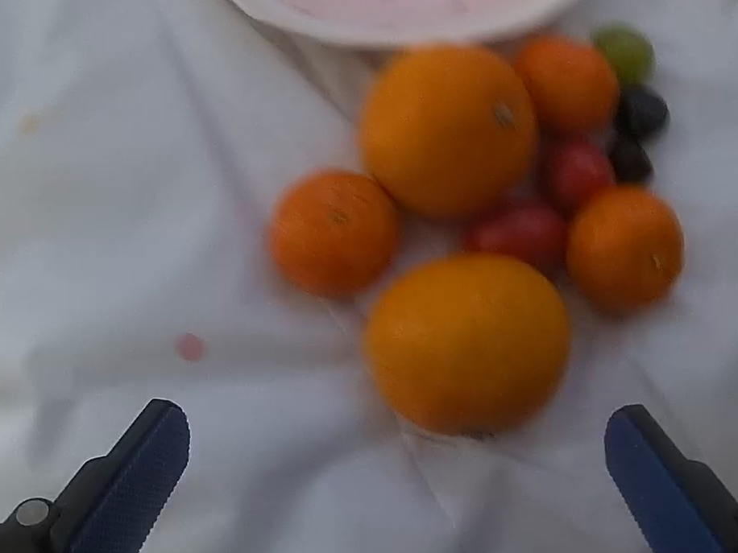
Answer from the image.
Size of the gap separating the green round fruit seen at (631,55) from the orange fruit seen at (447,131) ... 0.056 m
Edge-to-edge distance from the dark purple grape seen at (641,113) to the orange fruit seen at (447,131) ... 0.049 m
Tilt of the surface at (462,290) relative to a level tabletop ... 34°
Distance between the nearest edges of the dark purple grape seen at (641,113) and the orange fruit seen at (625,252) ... 0.036 m
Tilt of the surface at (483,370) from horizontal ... 16°
